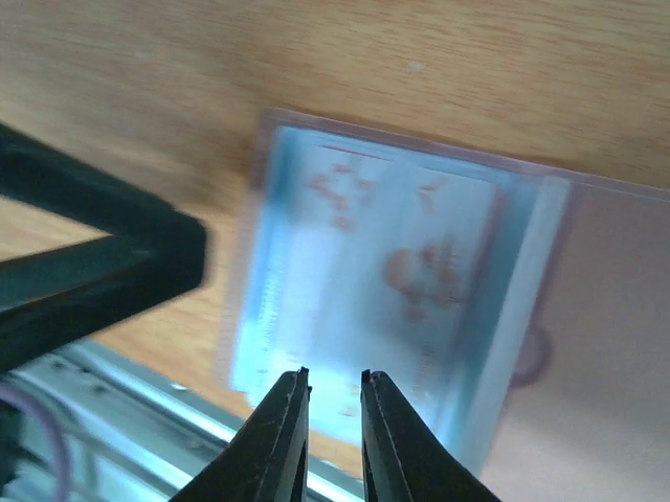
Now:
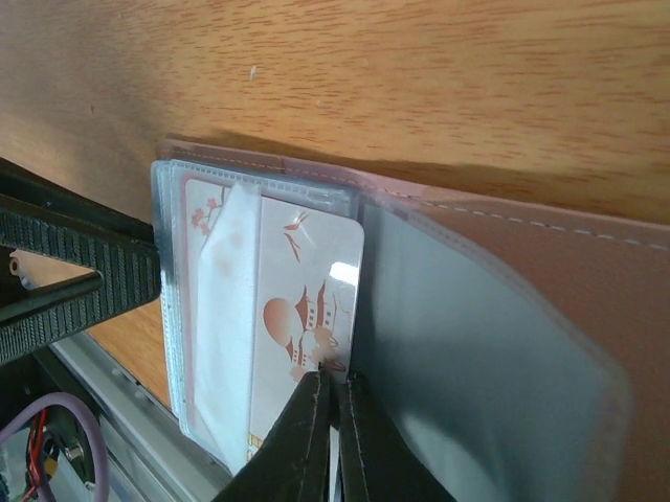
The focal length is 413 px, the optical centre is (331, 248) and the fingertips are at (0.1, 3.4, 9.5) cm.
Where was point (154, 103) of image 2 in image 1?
[263, 66]
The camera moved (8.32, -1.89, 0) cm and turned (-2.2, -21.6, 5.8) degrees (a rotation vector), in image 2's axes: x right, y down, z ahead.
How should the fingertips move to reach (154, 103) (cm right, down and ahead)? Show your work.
Same point in image 1: (263, 66)
Lens distortion: small
Without the rotation = (263, 66) rotated by (2.2, 21.6, -5.8) degrees = (401, 46)
Disparity in x = 401 - 154 = 247 px
Pixels from centre = 401 - 331 = 70 px
Depth = (focal length × move right - pixels from centre × move ahead) / disparity = (413 × 8.32 - 70 × 0) / 247 = (3436.16 - 0) / 247 = 3436.16 / 247 = 13.9 cm
Right of the camera = (x - centre x) × depth / focal length = (154 - 331) × 13.9 / 413 = -6.0 cm
Down from the camera = (y - centre y) × depth / focal length = (103 - 248) × 13.9 / 413 = -4.9 cm
Offset = (right, down, depth) - fingertips = (-6.0, -4.9, 13.9) - (0.1, 3.4, 9.5) = (-6.1, -8.3, 4.4) cm
Between the fingers? no
